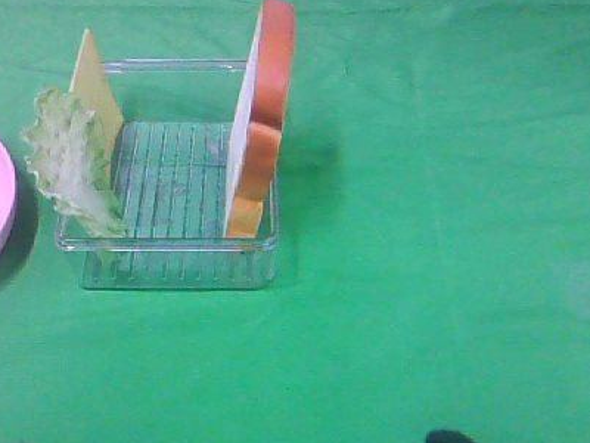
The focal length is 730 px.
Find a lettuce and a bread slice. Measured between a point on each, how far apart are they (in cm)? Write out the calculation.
Lettuce: pixel (67, 163), depth ≈ 44.0 cm
Bread slice: pixel (254, 139), depth ≈ 41.5 cm
Gap in the image plane ≈ 11.1 cm
Depth gap = 44.0 − 41.5 = 2.5 cm
Straight-line distance = √(gap in the image plane² + depth gap²) = √(11.1² + 2.5²) = 11.4 cm
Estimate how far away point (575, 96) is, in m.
0.589
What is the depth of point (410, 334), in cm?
43.7
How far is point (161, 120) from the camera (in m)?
0.579
